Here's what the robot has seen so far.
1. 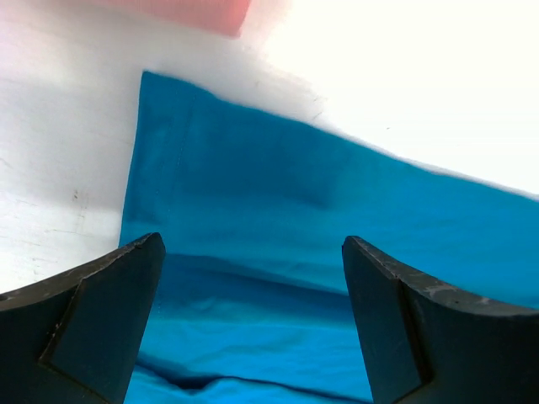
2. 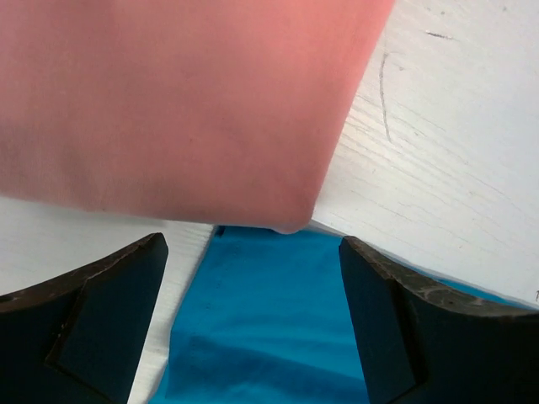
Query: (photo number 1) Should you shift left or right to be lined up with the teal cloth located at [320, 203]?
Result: Right.
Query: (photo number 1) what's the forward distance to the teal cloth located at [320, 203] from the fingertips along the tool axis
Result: 1.0 inches.
